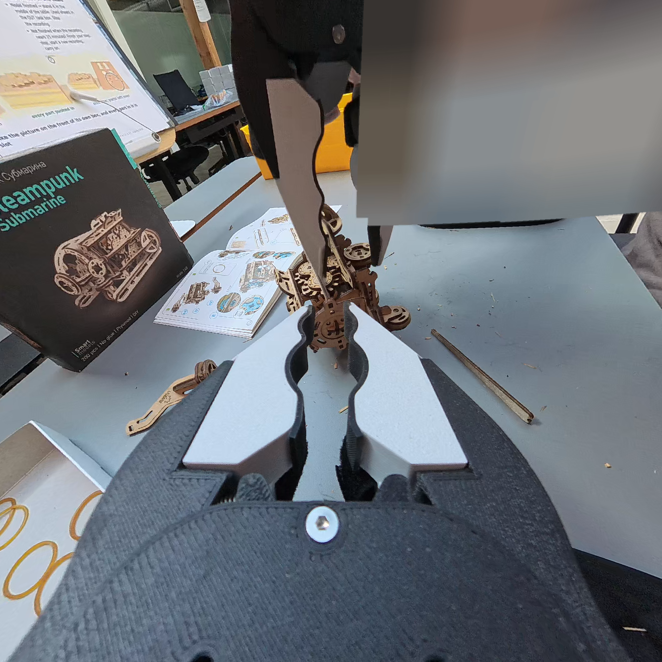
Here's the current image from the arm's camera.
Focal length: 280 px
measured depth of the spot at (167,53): 440.2 cm
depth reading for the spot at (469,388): 20.1 cm
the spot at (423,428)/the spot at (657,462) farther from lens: The spot at (657,462)
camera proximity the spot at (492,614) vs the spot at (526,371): The spot at (492,614)
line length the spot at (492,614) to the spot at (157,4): 704.5 cm
